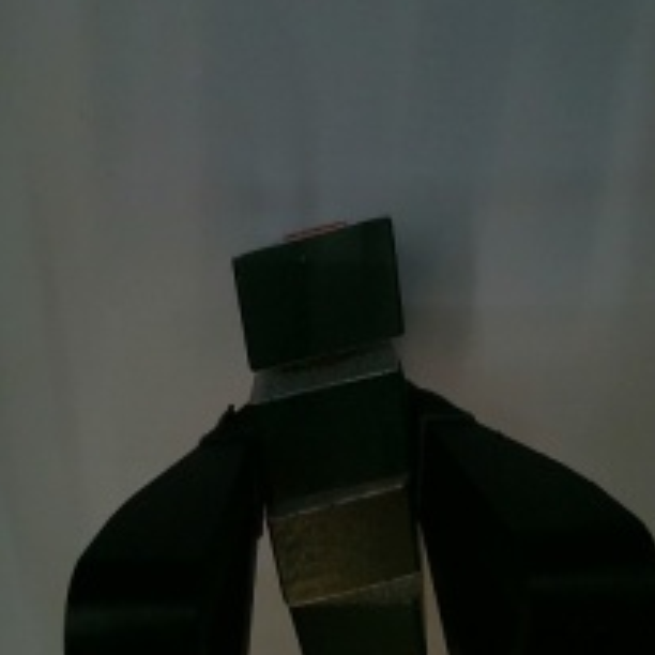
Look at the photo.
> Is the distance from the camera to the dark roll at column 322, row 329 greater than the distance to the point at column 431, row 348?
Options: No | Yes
No
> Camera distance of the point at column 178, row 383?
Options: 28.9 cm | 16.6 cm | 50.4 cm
16.6 cm
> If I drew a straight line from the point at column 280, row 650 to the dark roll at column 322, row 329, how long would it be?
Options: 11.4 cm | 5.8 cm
11.4 cm
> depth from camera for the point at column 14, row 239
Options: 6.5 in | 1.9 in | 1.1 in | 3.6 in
6.5 in
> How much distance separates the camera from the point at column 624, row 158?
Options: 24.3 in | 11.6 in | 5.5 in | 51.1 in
5.5 in
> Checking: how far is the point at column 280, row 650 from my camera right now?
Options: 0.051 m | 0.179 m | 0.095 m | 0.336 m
0.179 m
